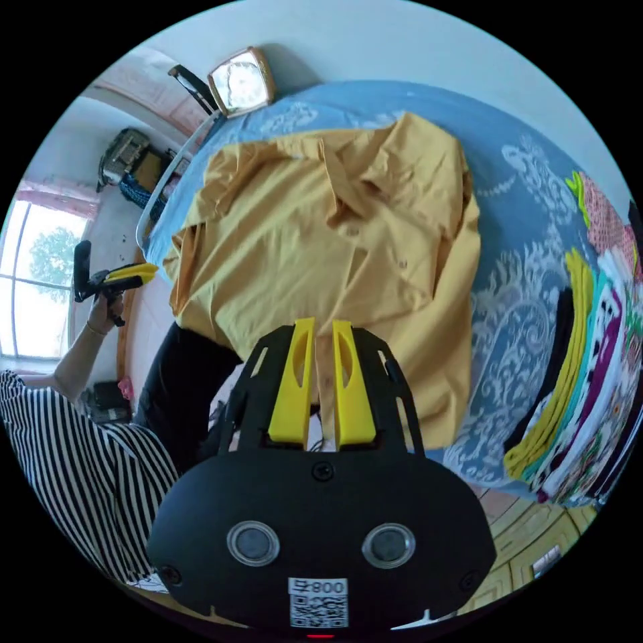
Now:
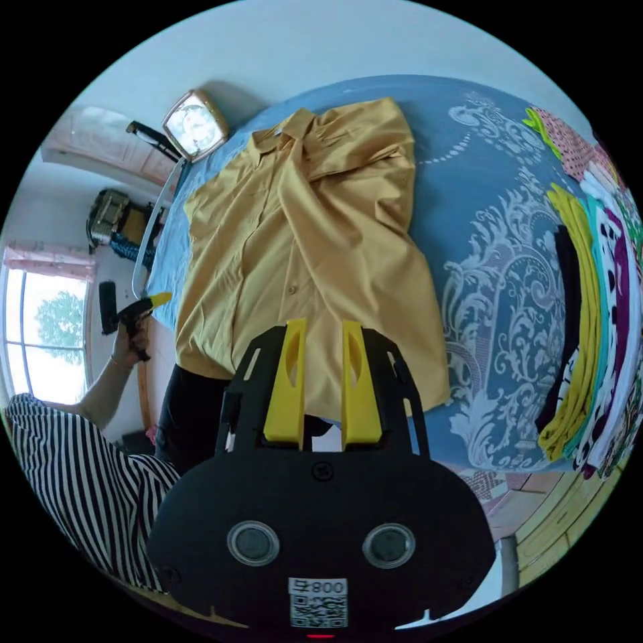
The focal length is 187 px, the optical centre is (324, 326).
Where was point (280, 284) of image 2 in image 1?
[305, 268]
